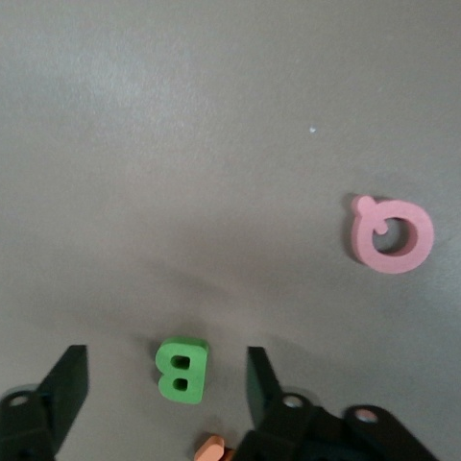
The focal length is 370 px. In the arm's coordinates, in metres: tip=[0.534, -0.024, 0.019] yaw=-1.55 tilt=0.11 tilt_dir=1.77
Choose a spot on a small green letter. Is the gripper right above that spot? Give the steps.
Small green letter: at (181, 355)
Where the gripper would land: (172, 356)
Error right in the picture ≈ 0.003 m
Error up in the picture ≈ -0.002 m
Picture right, in the arm's axes = (cos(yaw), sin(yaw)) = (cos(-1.55), sin(-1.55)) = (0.021, -1.000)
Picture up, in the arm's axes = (-sin(yaw), cos(yaw)) = (1.000, 0.021)
Move = error right * picture right + error up * picture up = 0.003 * (0.021, -1.000) + (-0.002) * (1.000, 0.021) = (-0.002, -0.003) m
New position = tip + move = (0.534, -0.024) + (-0.002, -0.003) = (0.532, -0.027) m
Length of the move = sqrt((-0.002)^2 + (-0.003)^2) = 0.004 m
Lined up (within 0.02 m)? 0.004 < 0.02, so yes
